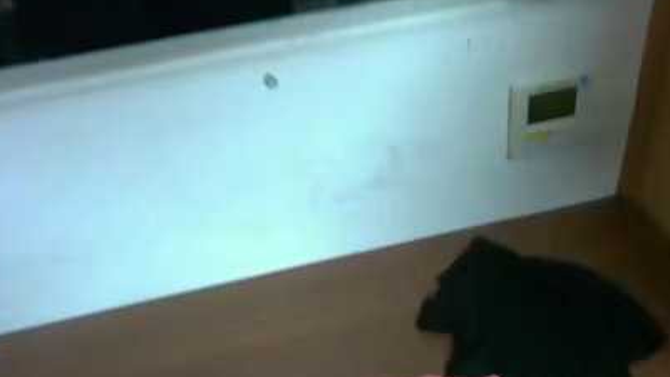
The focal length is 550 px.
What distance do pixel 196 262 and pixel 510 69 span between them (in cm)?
57.1

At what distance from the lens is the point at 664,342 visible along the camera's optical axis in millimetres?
675

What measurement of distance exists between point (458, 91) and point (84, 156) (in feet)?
1.709

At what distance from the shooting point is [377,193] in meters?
0.874

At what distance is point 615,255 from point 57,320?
0.917 metres

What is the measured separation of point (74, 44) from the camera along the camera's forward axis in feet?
2.456

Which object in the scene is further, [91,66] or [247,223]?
[247,223]

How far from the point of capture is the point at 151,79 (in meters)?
0.731

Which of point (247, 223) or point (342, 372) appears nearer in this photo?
point (342, 372)

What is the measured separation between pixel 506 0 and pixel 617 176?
1.323 feet

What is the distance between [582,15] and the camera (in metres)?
0.745

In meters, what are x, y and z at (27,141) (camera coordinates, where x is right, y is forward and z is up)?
(-0.389, 0.759, 0.058)

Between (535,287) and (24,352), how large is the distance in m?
0.798

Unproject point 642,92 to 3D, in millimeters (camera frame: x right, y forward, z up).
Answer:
(489, 818, 154)

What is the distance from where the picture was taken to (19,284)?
34.80 inches

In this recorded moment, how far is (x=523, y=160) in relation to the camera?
2.862 ft

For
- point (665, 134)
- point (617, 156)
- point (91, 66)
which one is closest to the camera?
point (91, 66)

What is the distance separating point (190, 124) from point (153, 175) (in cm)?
9.7

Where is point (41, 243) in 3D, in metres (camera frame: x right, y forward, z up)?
(-0.423, 0.848, -0.083)

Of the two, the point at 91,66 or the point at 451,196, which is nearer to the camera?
the point at 91,66

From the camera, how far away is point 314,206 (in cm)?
87.3

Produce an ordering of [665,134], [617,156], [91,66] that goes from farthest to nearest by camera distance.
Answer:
[617,156], [665,134], [91,66]

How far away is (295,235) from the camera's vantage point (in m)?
0.901
